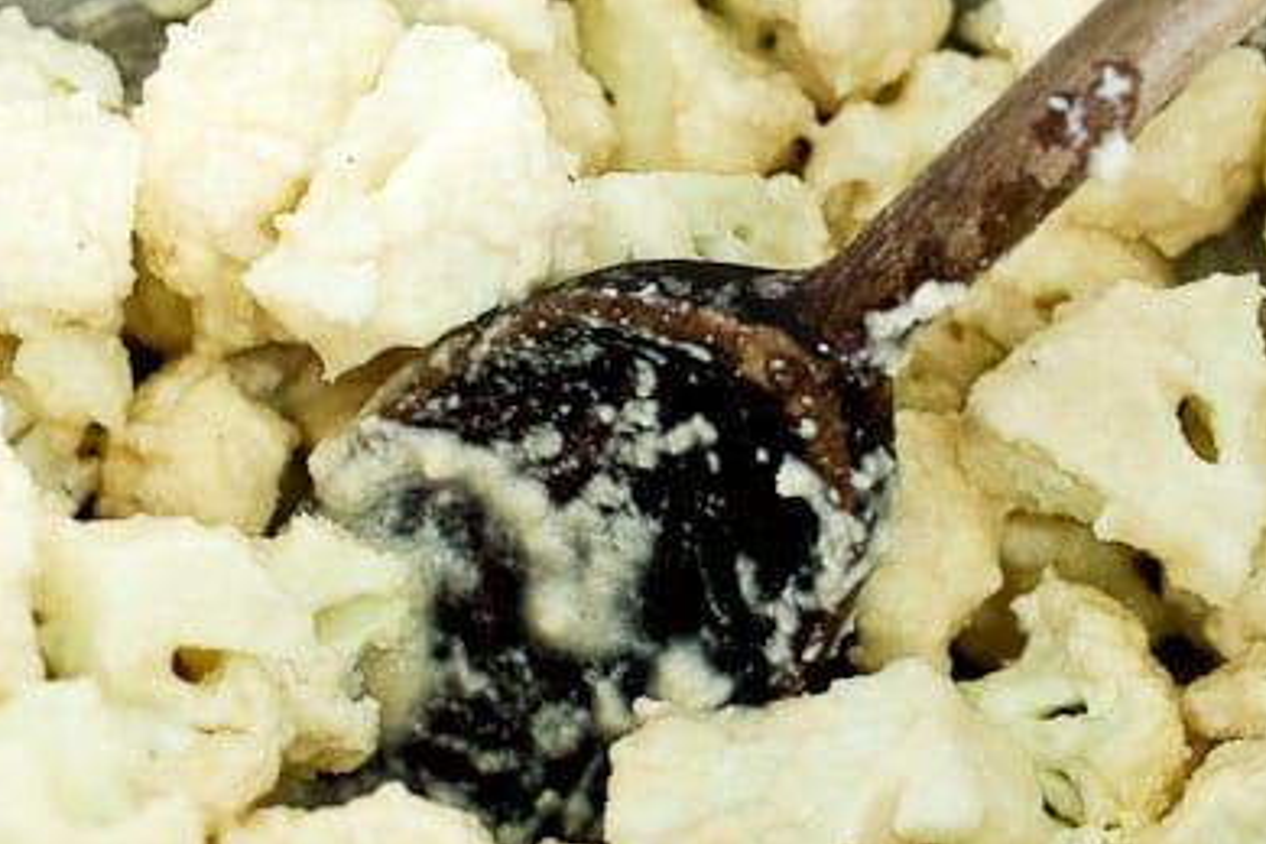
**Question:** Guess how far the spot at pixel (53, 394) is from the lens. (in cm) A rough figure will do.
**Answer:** Roughly 48 centimetres from the viewpoint.

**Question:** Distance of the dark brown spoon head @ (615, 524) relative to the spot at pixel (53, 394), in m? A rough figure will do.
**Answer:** approx 0.07 metres

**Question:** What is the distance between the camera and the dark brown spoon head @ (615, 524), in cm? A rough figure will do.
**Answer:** Looks like 47 centimetres.

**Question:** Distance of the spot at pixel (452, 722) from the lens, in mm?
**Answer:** Approximately 472 millimetres.

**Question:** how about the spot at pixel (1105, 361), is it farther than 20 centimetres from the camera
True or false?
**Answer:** True.

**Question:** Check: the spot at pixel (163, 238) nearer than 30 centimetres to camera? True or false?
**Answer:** False.

